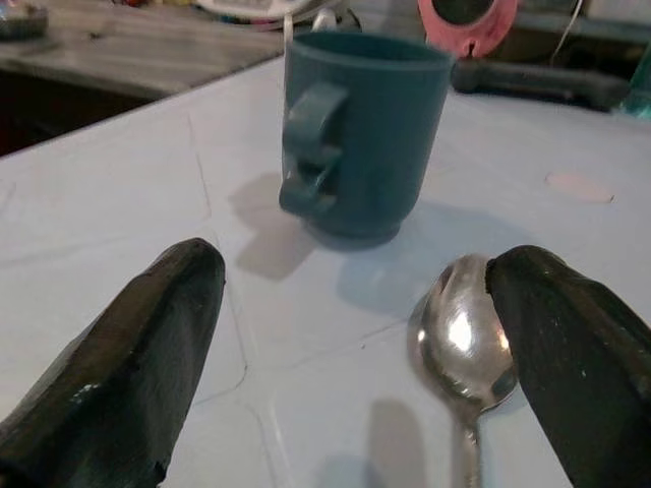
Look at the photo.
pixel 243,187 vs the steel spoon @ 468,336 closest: steel spoon @ 468,336
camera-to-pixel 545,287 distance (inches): 3
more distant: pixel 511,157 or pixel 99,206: pixel 511,157
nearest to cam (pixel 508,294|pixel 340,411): pixel 508,294
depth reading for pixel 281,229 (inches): 9
